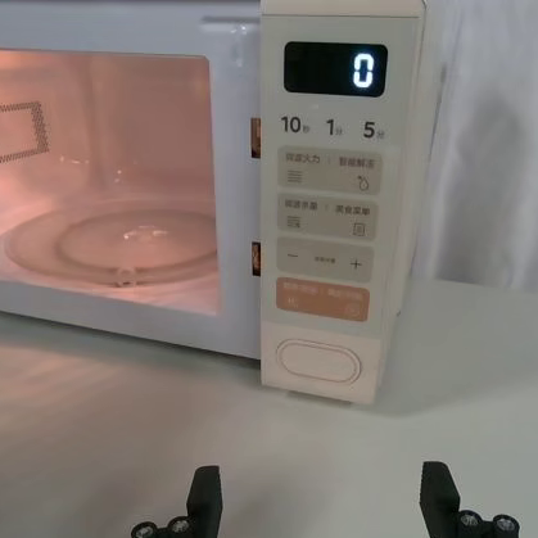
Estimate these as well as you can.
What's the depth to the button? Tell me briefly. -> Its depth is about 34.0cm.
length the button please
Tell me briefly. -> close to 5.7cm
